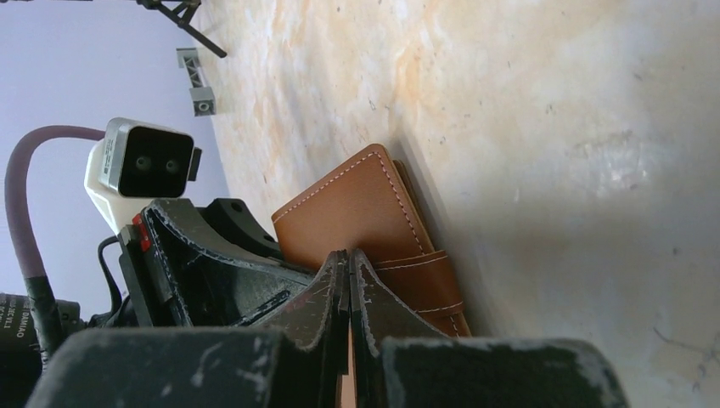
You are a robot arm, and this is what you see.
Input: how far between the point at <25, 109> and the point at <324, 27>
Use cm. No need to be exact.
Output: 63 cm
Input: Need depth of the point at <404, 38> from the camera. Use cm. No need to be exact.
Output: 13 cm
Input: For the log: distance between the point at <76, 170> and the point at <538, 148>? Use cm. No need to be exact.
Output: 70 cm
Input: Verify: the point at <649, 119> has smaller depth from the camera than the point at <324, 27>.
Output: Yes
